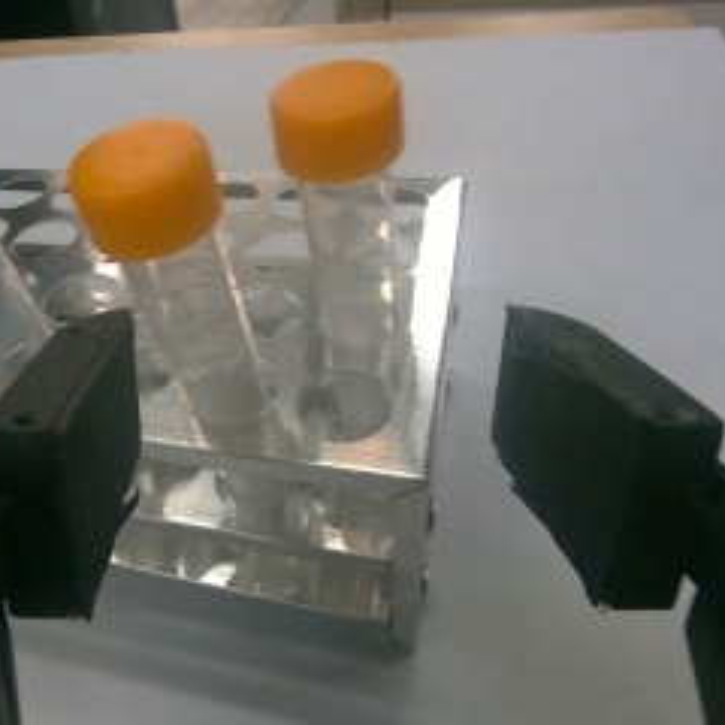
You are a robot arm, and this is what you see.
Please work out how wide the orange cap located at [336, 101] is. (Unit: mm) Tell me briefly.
Around 19 mm, I'd say.
